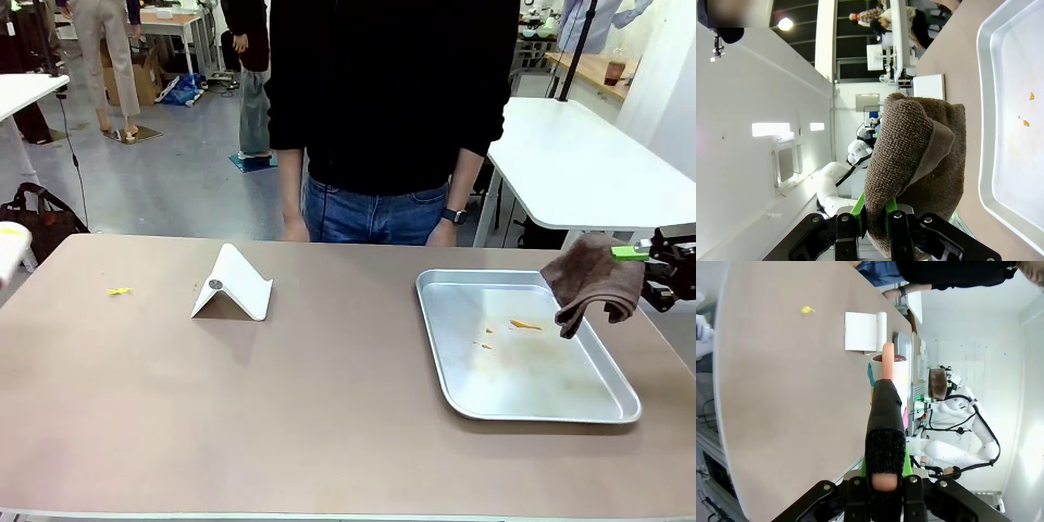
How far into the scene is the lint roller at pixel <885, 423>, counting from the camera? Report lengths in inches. 3.7 inches.
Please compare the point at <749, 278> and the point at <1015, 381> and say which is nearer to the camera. The point at <749, 278>.
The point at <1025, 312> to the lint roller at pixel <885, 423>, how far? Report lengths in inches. 165.5 inches.
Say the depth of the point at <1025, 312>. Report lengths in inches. 104.9 inches.
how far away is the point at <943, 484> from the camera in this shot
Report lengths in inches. 3.6 inches.
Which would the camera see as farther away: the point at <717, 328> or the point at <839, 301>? The point at <839, 301>.
